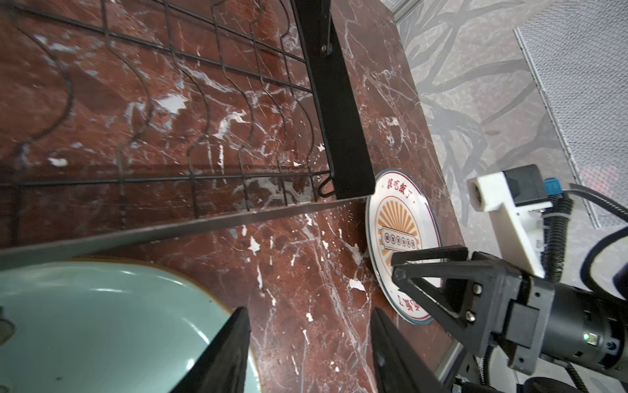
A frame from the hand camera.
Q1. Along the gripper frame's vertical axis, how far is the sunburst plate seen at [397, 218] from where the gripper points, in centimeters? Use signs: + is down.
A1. 9.6

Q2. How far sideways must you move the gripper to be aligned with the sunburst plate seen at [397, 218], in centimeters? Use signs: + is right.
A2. 13.3

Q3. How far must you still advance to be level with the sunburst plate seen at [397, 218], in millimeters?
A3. 229

